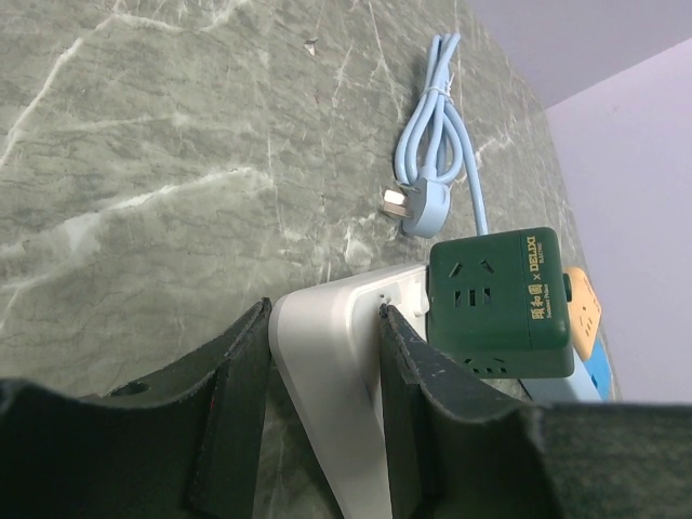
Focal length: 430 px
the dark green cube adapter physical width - 5.3 centimeters
